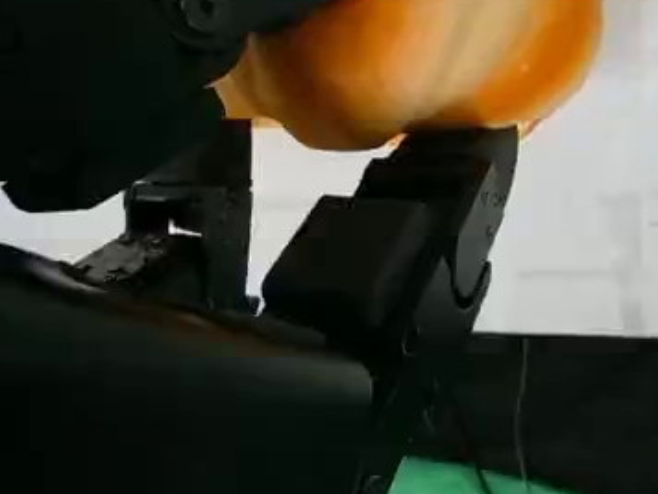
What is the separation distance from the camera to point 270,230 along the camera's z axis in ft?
1.108

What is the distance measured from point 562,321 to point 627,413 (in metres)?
0.348

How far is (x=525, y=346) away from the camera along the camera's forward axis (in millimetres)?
763

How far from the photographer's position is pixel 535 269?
1.094 ft

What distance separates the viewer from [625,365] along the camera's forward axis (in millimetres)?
702

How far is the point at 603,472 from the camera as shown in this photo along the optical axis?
68.7 cm

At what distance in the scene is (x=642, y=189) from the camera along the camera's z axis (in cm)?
24.7

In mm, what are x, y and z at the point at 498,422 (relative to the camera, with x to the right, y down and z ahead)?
(175, 180, 751)

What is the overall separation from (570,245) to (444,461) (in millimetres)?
536

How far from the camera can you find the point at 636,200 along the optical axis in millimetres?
255

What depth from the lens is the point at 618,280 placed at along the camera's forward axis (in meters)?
0.332

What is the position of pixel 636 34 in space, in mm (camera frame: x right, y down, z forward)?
(77, -53, 171)

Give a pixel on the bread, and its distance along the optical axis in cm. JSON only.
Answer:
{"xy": [438, 13], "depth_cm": 12.2}
